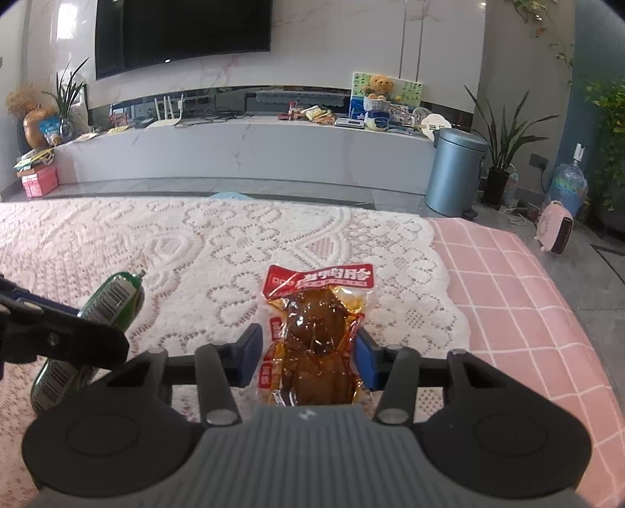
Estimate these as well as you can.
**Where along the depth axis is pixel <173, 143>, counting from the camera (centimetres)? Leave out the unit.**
139.3

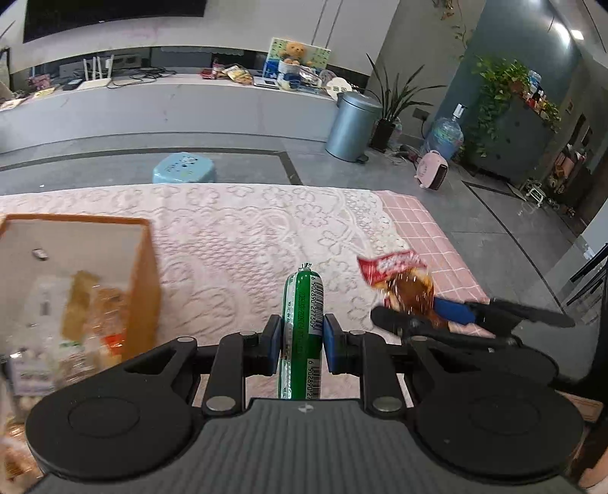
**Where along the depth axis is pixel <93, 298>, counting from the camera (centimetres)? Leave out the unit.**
26.9

